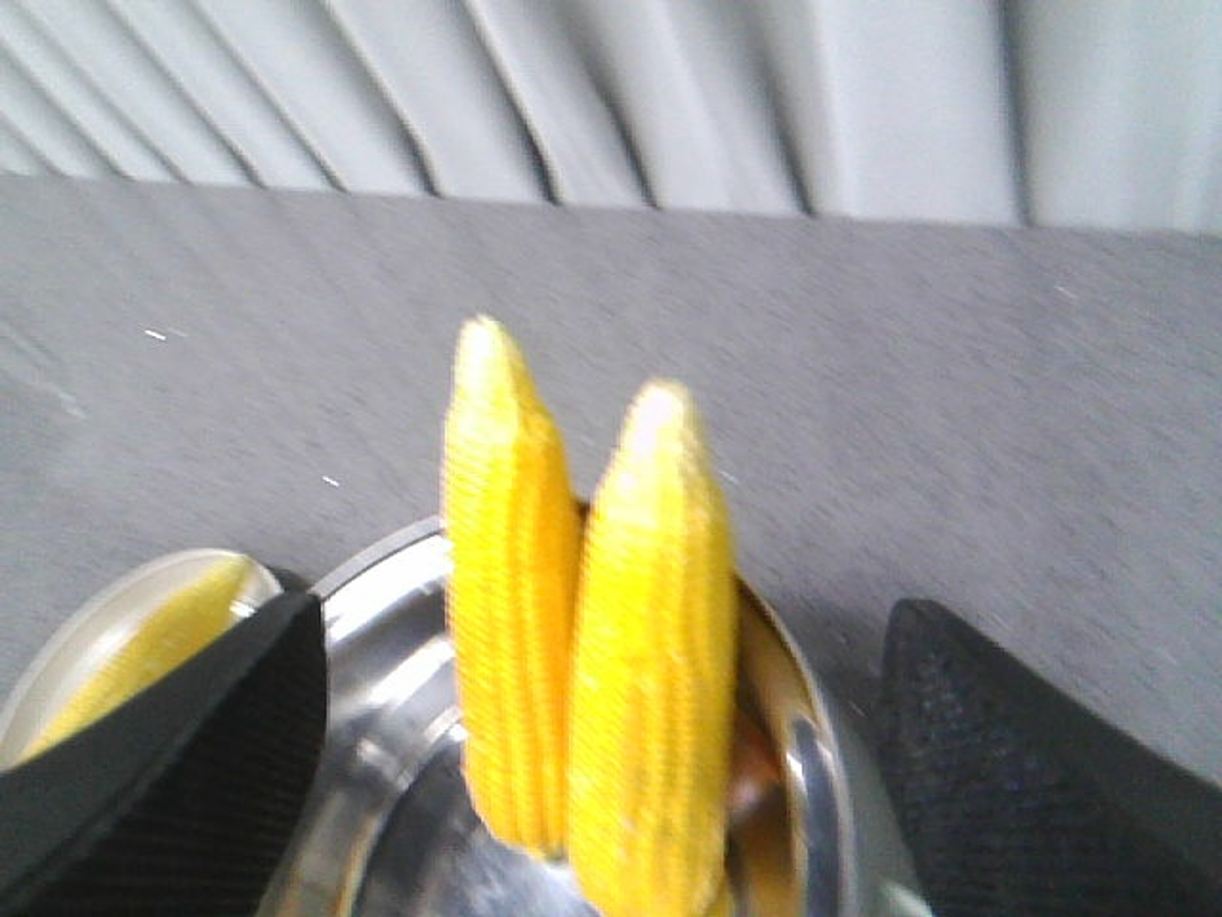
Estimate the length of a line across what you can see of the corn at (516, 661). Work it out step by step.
Real size ≈ 17.2 cm
Opposite edges: (505, 334), (523, 847)
Apparent size = sqrt((523 - 505)^2 + (847 - 334)^2) = 513 px
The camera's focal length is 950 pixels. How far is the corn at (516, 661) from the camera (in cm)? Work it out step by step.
Depth = focal length * real size / apparent size = 950 * 17.2 / 513 = 31.9 cm
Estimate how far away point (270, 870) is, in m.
0.100
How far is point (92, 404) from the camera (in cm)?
78.9
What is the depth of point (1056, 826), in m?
0.079
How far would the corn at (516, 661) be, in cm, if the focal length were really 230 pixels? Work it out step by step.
Depth = focal length * real size / apparent size = 230 * 17.2 / 513 = 7.7 cm
